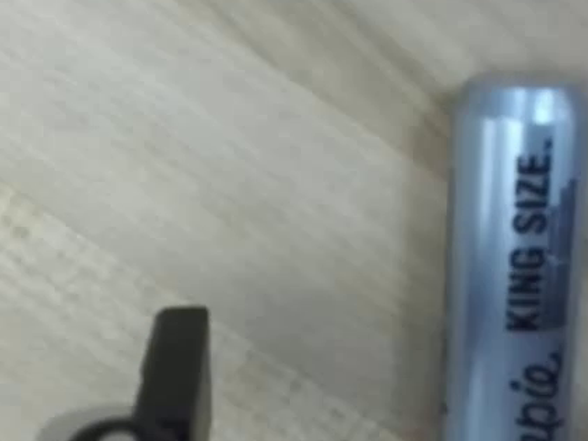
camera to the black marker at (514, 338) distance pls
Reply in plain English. Maybe 15.6 cm.
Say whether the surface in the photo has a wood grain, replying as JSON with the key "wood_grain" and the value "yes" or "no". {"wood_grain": "yes"}
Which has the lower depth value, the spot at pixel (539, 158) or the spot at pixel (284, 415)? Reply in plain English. The spot at pixel (539, 158) is nearer.
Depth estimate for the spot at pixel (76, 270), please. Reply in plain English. Roughly 17.5 cm from the viewpoint.
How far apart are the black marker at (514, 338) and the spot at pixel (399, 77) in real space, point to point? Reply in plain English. Roughly 4.5 cm in a straight line.
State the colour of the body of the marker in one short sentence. The body of the marker is silver.
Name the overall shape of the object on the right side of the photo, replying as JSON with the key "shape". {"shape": "cylinder"}
